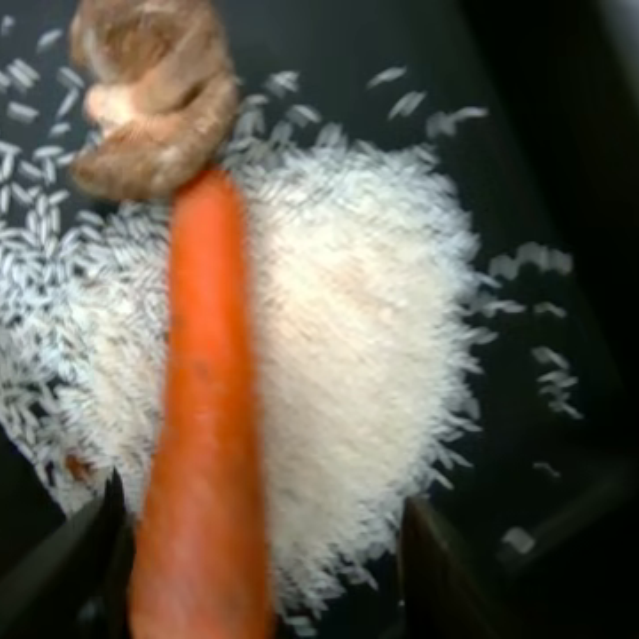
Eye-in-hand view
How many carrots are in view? There is one carrot.
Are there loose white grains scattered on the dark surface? Yes, there are.
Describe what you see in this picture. A carrot lies across a pile of white rice on a dark surface, with a brown, mushroom-like object at its narrow end.
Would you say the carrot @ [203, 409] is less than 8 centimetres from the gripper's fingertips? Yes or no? yes
